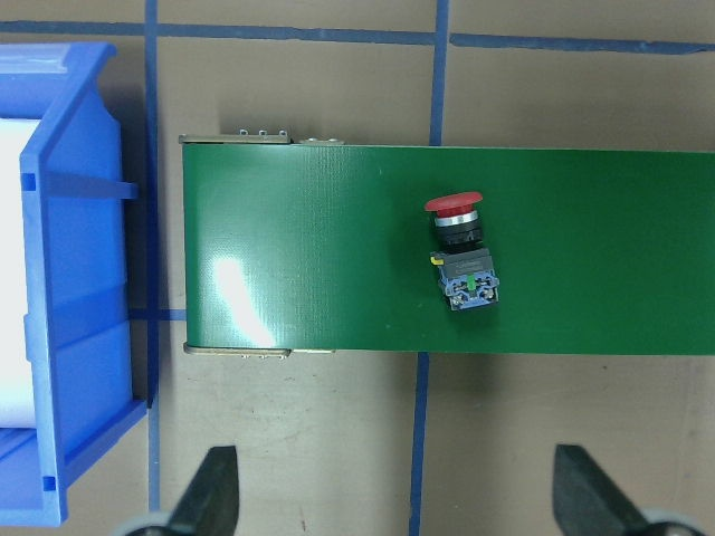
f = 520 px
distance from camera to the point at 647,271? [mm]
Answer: around 380 mm
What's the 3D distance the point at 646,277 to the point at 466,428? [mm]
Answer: around 198 mm
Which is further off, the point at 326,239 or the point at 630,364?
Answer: the point at 630,364
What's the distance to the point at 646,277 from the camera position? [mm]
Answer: around 381 mm
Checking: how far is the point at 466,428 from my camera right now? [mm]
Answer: around 466 mm
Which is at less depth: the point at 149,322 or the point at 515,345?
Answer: the point at 515,345
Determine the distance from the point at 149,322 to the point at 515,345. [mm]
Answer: around 311 mm
